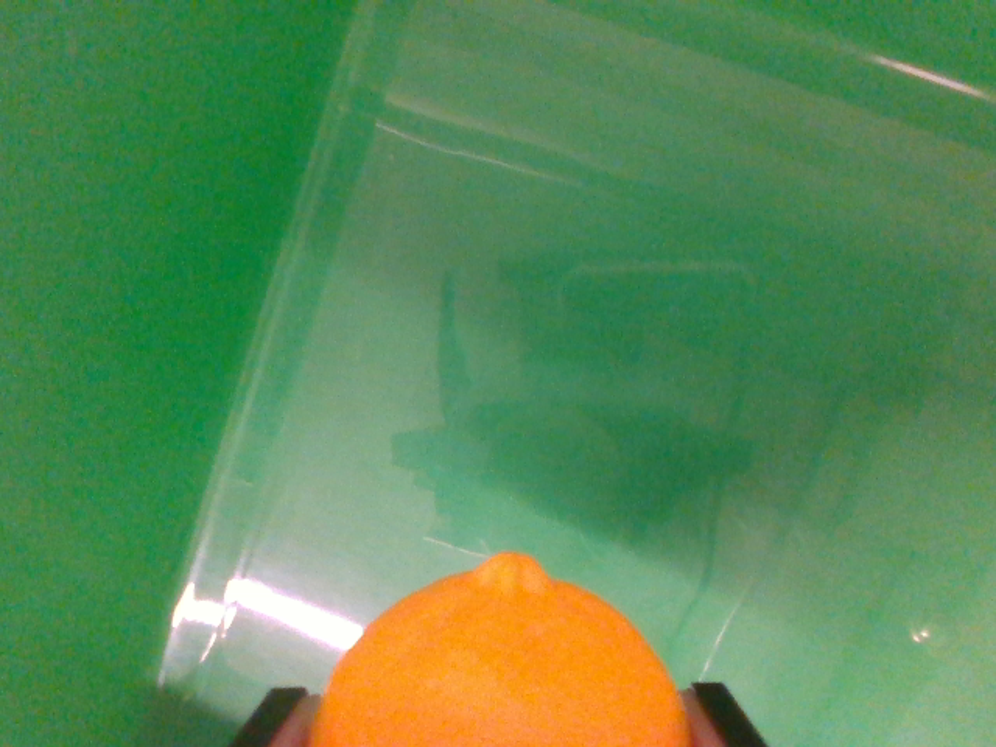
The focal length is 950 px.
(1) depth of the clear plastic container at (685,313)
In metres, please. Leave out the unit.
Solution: 0.222
